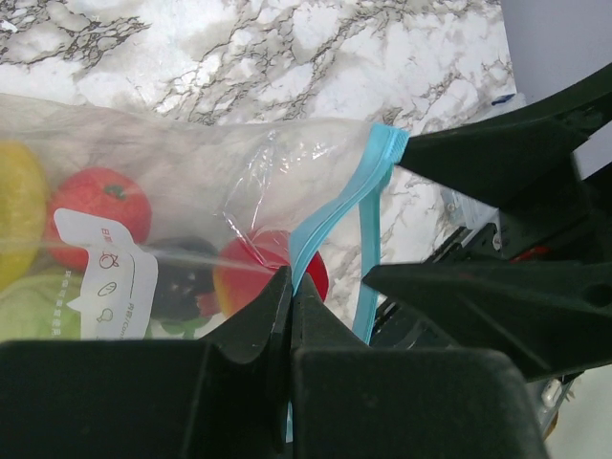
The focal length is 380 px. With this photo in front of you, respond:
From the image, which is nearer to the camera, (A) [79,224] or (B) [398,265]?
(B) [398,265]

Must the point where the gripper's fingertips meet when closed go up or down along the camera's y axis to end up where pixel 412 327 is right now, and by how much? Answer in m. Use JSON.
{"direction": "down", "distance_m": 0.115}

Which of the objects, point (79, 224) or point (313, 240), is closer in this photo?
point (313, 240)

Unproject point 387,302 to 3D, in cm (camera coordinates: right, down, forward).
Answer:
(10.6, 9.2, 50.2)

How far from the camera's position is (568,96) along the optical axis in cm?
17.6

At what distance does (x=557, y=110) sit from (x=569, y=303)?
0.337 ft

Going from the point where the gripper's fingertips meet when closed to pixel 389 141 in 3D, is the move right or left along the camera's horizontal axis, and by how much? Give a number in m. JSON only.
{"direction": "right", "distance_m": 0.047}

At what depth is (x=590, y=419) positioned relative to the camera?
237.4 cm

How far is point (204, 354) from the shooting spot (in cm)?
3.7

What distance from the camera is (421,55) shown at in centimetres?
49.1

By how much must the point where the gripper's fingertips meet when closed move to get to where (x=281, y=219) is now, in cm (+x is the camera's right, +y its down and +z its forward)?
(-2.0, -3.3, 22.4)

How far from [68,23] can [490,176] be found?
0.304 metres

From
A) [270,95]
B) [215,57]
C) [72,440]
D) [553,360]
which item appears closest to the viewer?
[72,440]

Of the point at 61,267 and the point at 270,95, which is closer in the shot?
the point at 61,267

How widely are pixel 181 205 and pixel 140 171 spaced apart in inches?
1.66

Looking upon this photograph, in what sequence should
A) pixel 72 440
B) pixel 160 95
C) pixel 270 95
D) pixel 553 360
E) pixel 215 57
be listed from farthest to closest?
pixel 270 95 → pixel 215 57 → pixel 160 95 → pixel 553 360 → pixel 72 440

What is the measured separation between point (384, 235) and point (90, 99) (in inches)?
13.67

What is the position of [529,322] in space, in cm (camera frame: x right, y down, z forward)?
(8.6, 3.4, 14.4)

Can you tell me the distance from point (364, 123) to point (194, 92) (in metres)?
0.202

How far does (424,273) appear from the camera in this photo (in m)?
0.145

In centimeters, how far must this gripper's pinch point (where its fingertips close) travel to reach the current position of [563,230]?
13.3

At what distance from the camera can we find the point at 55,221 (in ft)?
0.767

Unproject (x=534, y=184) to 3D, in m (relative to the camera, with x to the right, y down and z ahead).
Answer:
(0.125, -0.028, 0.206)

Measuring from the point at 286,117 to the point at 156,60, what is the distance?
130 millimetres

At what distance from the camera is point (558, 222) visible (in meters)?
0.180

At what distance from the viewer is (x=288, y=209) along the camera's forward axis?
0.379m

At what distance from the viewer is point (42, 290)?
0.745 feet
